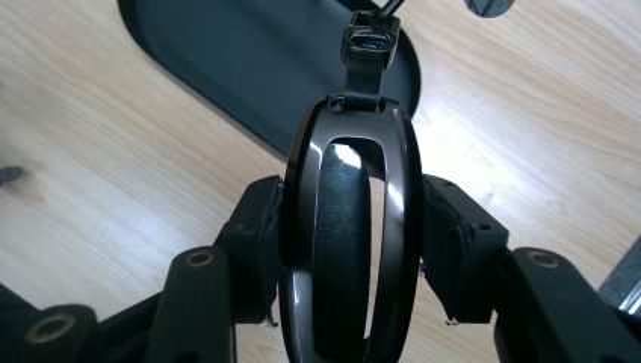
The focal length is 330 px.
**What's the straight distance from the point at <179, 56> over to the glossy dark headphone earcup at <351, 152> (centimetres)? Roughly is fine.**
Approx. 30 cm

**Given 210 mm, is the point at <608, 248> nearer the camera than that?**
No

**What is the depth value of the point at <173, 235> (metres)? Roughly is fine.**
Approx. 0.33 m

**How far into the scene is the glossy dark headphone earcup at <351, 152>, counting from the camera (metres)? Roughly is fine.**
Approx. 0.09 m

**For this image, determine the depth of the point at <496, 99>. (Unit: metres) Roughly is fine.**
Approx. 0.31 m

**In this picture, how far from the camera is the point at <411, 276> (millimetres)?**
Approx. 92 mm

